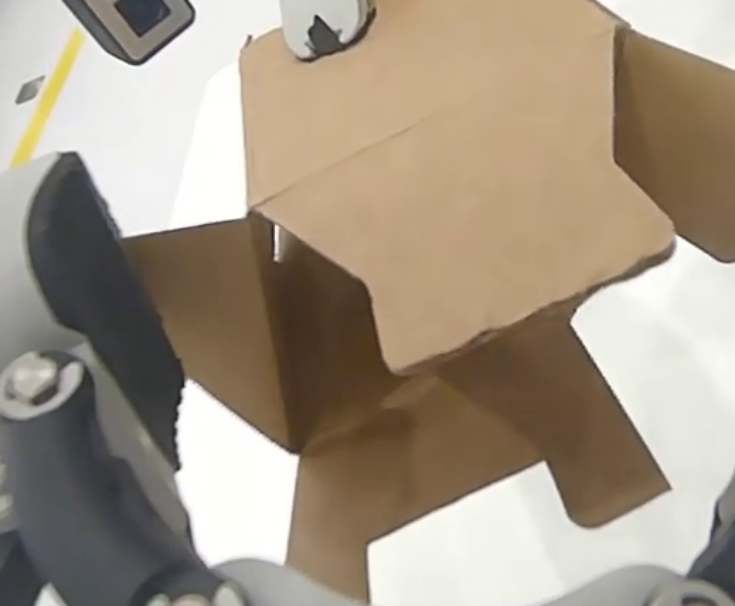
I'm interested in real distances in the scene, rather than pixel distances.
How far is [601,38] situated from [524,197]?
0.041m

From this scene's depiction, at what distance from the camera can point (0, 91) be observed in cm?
261.6

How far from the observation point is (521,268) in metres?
0.108

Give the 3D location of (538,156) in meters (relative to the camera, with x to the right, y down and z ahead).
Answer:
(0.030, -0.026, 0.116)

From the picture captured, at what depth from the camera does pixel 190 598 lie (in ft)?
0.226

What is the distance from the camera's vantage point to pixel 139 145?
6.565 feet

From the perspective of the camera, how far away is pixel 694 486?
34.8 centimetres

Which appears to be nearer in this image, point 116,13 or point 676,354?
point 116,13

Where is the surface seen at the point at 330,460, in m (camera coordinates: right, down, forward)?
(-0.008, 0.038, 0.174)

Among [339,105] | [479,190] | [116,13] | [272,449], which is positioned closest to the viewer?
[479,190]

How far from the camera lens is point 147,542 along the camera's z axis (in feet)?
0.256

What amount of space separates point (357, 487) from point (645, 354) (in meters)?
0.271

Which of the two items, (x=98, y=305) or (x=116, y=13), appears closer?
(x=98, y=305)

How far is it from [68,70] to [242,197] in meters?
2.198

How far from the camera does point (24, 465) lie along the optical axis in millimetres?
82

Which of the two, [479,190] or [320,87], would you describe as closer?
[479,190]

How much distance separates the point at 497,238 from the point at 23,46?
3160 mm

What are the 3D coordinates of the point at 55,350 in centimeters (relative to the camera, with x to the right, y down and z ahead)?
(-3.8, 0.6, 8.9)

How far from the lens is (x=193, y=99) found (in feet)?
6.531

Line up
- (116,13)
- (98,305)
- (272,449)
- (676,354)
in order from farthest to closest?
(272,449)
(676,354)
(116,13)
(98,305)

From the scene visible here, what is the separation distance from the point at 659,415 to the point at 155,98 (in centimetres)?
202.0

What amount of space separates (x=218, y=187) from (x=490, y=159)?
553 millimetres

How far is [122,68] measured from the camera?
2.263 metres
